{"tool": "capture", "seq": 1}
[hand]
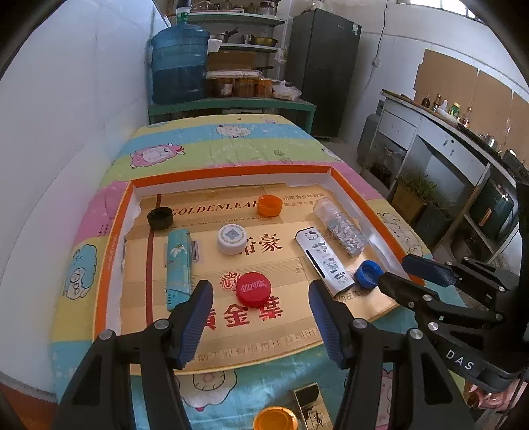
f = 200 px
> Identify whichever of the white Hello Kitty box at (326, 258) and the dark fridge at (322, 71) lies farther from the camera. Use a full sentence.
Of the white Hello Kitty box at (326, 258) and the dark fridge at (322, 71), the more remote from the camera is the dark fridge.
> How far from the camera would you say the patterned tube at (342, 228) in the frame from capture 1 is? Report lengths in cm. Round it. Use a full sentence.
The camera sees the patterned tube at (342, 228) in the frame from capture 1 at a depth of 22 centimetres.
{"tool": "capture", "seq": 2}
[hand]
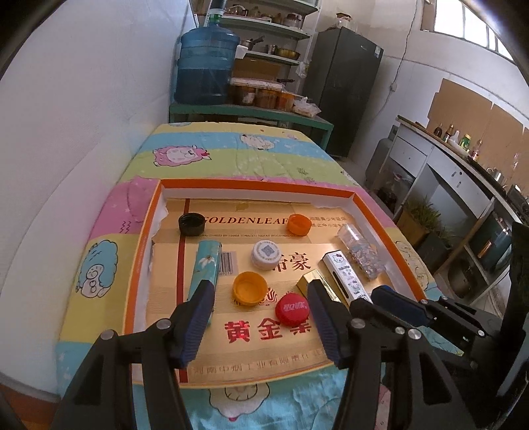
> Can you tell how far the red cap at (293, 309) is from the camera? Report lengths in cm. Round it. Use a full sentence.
The distance from the camera to the red cap at (293, 309) is 16 centimetres.
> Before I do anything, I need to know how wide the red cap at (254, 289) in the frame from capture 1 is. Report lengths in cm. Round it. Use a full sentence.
From the image, the width of the red cap at (254, 289) in the frame from capture 1 is estimated at 3 centimetres.
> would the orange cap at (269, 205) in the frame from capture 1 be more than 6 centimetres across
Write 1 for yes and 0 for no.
0
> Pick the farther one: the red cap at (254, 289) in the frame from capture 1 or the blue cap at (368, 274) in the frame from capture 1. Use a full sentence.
Of the two, the red cap at (254, 289) in the frame from capture 1 and the blue cap at (368, 274) in the frame from capture 1, the farther is the blue cap.
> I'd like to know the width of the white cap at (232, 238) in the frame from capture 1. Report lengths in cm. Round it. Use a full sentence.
A gripper closing on the white cap at (232, 238) in the frame from capture 1 needs an opening of about 3 centimetres.
